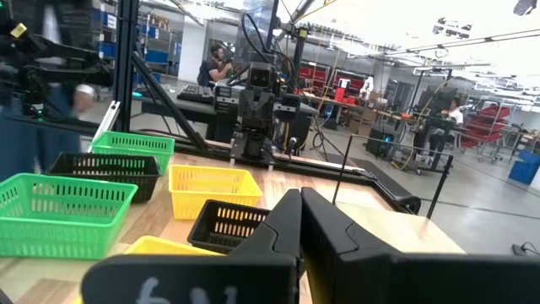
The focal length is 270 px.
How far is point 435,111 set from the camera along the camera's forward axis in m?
4.709

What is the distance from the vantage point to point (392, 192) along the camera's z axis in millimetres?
729

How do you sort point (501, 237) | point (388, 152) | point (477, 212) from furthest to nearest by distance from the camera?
point (388, 152)
point (477, 212)
point (501, 237)

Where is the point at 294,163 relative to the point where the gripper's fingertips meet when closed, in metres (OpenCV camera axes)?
(0.052, 0.014, 0.748)

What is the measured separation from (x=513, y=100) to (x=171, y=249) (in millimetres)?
5981

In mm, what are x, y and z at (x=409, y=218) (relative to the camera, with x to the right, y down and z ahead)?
(266, 128, 535)

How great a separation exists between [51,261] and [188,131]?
47.1cm

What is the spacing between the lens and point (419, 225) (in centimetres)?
50.9

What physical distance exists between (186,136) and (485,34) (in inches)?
200.78

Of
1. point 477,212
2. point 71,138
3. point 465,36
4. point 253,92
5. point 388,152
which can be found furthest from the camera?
point 388,152

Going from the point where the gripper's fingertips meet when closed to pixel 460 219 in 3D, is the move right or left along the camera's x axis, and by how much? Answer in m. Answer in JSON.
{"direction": "right", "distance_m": 2.070}

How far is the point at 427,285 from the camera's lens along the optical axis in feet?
0.113

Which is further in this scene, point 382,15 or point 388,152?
point 388,152

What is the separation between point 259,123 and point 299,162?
0.204 m

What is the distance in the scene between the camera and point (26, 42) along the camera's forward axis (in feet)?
1.981

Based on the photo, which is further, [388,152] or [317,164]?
[388,152]

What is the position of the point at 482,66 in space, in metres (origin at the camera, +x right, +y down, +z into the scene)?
(3.419, -1.421, 4.457)

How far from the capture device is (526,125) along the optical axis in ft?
14.993

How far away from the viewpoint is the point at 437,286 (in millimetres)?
35

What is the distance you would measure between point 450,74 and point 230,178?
16.806 feet

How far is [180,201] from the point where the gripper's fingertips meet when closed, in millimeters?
384

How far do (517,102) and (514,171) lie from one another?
142.3cm

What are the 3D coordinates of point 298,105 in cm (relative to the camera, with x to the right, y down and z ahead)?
(5.4, -10.4, 61.2)

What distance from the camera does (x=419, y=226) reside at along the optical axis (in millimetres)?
505

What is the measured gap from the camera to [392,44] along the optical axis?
4339 millimetres

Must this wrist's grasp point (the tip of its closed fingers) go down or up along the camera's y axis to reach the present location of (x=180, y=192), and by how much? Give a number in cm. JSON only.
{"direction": "down", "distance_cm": 4.5}

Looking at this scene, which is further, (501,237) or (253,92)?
(501,237)
